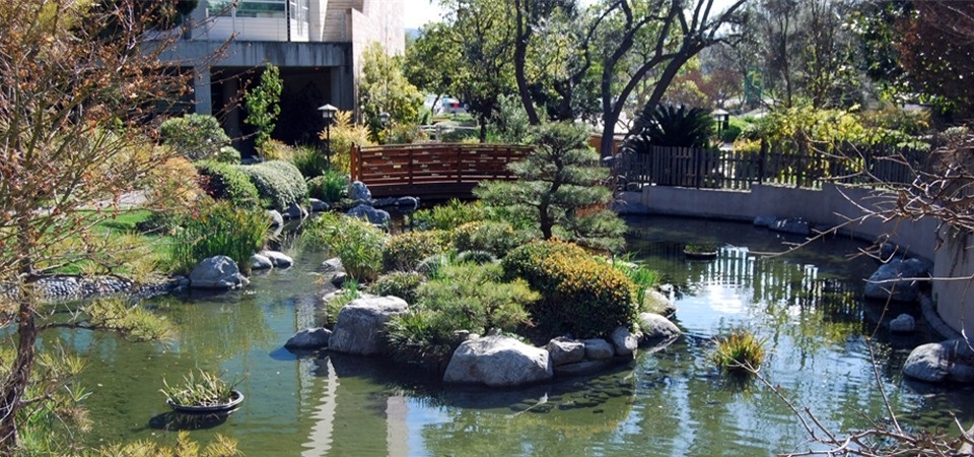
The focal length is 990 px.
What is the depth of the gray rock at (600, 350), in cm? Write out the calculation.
Edges: (584, 349), (614, 349)
True size ~ 32.3 cm
Size in pixels = 614 - 584 = 30 px
Distance = focal length * true size / size in pixels = 990 * 32.3 / 30 = 1065.9 cm
